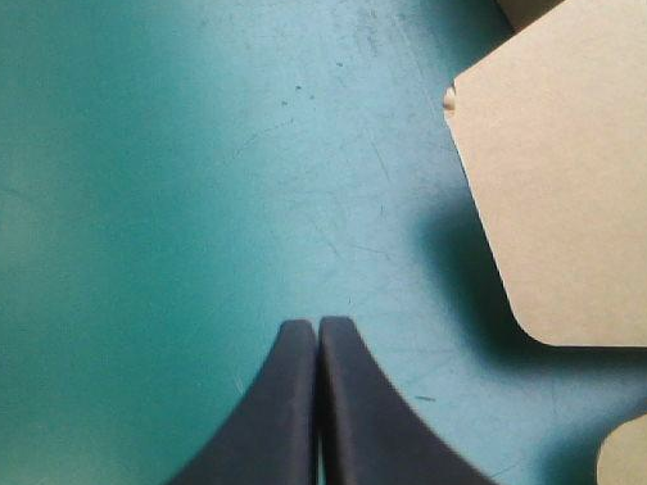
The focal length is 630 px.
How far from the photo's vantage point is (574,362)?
1.024 ft

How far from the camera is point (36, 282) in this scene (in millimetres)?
332

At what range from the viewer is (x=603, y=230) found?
22.3 cm

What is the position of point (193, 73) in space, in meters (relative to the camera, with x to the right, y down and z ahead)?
(-0.079, -0.102, 0.378)

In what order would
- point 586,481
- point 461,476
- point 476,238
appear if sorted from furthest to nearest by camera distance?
1. point 476,238
2. point 586,481
3. point 461,476

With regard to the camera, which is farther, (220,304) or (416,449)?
(220,304)

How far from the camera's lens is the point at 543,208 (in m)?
0.237

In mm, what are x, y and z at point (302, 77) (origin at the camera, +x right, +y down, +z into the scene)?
(-13, -99, 375)

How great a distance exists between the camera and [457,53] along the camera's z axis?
0.379m

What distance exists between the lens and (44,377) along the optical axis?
315mm

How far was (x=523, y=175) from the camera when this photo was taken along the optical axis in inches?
9.49

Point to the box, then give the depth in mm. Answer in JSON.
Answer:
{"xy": [598, 204], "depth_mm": 223}

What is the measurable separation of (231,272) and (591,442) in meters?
0.187

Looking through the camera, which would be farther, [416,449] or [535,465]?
[535,465]

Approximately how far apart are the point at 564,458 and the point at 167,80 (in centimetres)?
29.2

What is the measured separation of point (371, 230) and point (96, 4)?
0.767 ft

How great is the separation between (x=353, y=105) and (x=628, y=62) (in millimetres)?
180

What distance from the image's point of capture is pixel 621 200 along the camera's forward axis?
8.55 inches
